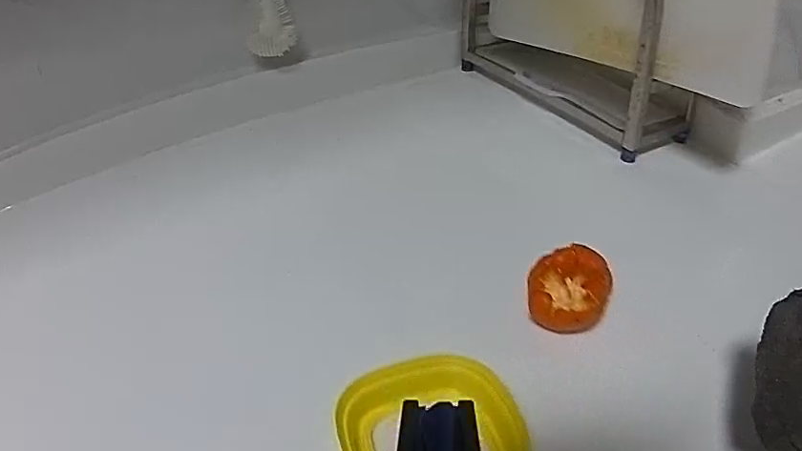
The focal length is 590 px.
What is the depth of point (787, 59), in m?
0.42
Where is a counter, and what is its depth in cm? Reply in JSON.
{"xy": [150, 299], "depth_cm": 30.5}
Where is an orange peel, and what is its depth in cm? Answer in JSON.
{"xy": [567, 290], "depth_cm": 28.0}
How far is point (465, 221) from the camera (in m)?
0.36
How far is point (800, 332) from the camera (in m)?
0.20
